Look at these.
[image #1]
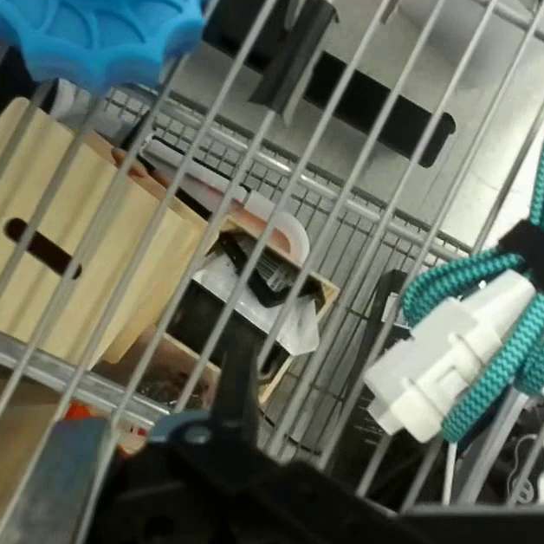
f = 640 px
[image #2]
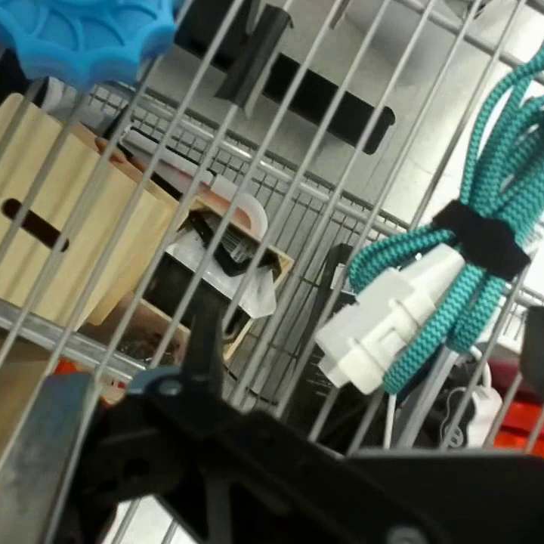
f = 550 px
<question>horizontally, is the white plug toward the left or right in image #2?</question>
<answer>Right</answer>
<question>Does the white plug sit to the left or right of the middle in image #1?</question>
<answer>Right</answer>
